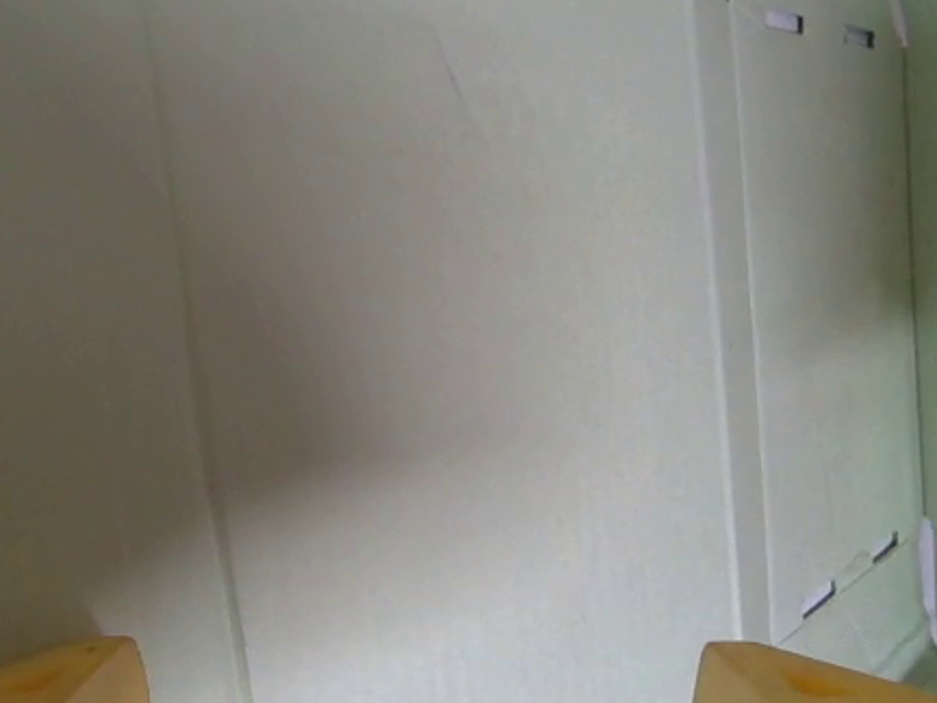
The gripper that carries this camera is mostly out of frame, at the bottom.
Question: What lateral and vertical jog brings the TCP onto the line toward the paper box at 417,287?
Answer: 0 millimeters to the left; 28 millimeters up.

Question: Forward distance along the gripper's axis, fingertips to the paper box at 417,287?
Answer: 48 millimeters.

